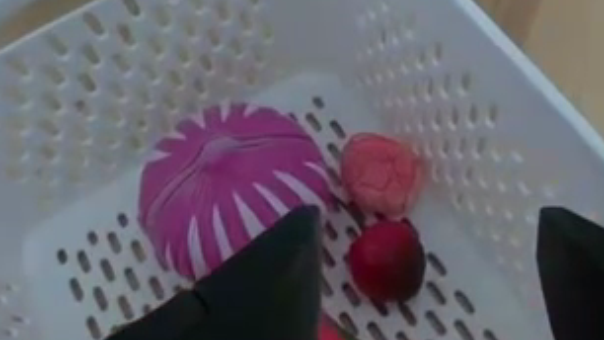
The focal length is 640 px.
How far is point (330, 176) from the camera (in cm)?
20.9
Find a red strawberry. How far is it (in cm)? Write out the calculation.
Position in the image: (389, 255)
Edge pixels: (386, 222), (386, 301)
Size in pixels = 301 - 222 = 79 px
Actual size: about 2.3 cm
Distance = focal length * actual size / size in pixels = 640 * 2.3 / 79 = 18.6 cm
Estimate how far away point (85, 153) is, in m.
0.201
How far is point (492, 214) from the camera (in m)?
0.182
